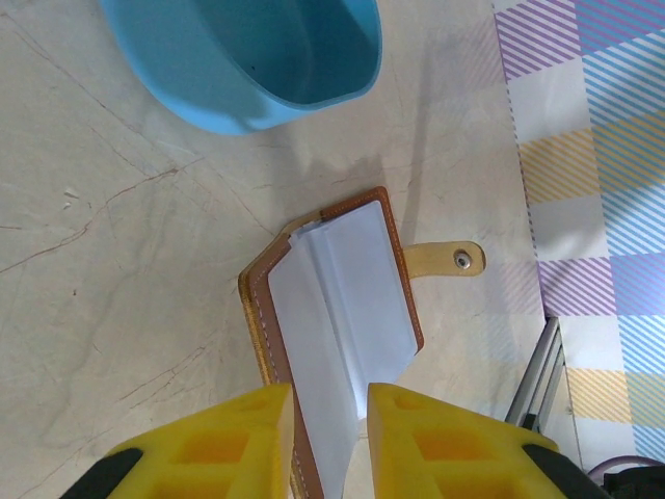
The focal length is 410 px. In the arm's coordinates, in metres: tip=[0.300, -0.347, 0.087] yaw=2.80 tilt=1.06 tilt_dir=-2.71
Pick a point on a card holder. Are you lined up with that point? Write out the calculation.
Card holder: at (348, 301)
Where the gripper would land, going straight down: (169, 384)
Error right in the picture ≈ 0.084 m
Error up in the picture ≈ 0.031 m
Picture right, in the arm's axes = (cos(yaw), sin(yaw)) = (cos(2.80), sin(2.80)) = (-0.942, 0.335)
Picture up, in the arm's axes = (-sin(yaw), cos(yaw)) = (-0.335, -0.942)
Move = error right × picture right + error up × picture up = 0.084 × (-0.942, 0.335) + 0.031 × (-0.335, -0.942) = (-0.090, -0.001) m
Target = tip + move = (0.300, -0.347) + (-0.090, -0.001) = (0.210, -0.348) m
Length of the move = √((-0.090)² + (-0.001)²) = 0.090 m
Lined up (within 0.02 m)? 0.090 ≥ 0.02, so no
